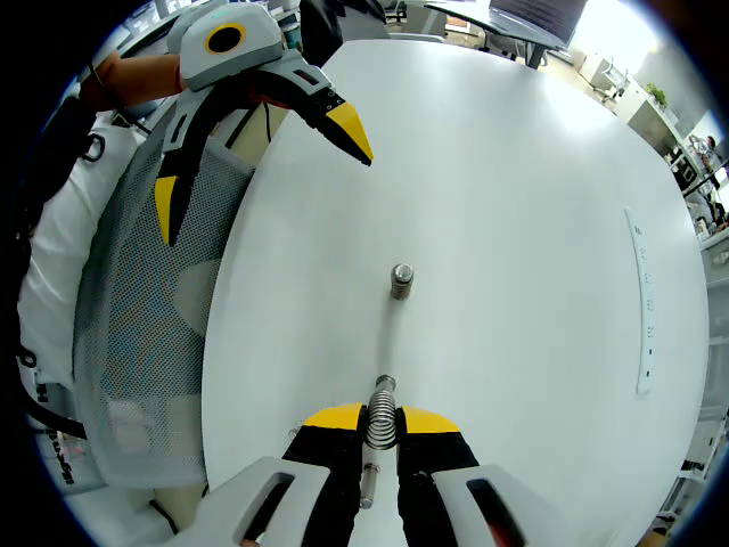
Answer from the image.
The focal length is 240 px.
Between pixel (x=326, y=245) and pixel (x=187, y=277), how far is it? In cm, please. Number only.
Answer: 17.5
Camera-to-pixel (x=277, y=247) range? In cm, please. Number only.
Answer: 23.2
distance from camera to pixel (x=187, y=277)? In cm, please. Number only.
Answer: 22.0
